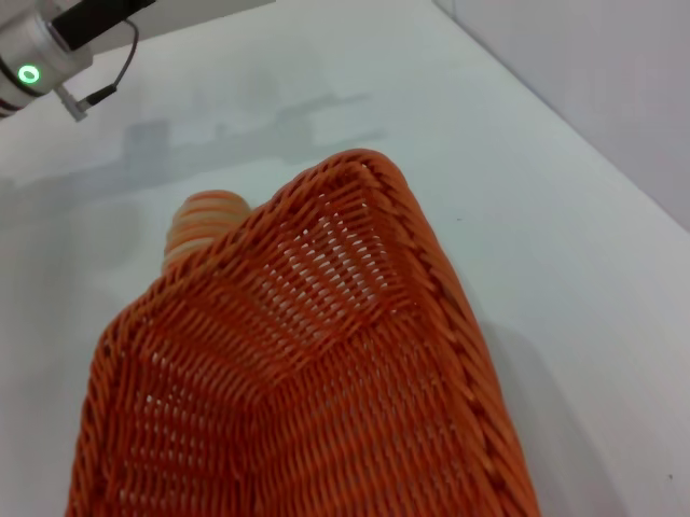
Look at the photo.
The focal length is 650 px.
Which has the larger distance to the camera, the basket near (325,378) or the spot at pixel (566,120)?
The spot at pixel (566,120).
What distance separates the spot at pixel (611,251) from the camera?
46.7 cm.
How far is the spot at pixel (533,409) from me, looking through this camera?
39.6 cm.
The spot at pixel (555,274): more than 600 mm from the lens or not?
No.
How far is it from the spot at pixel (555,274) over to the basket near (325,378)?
17.8 cm.
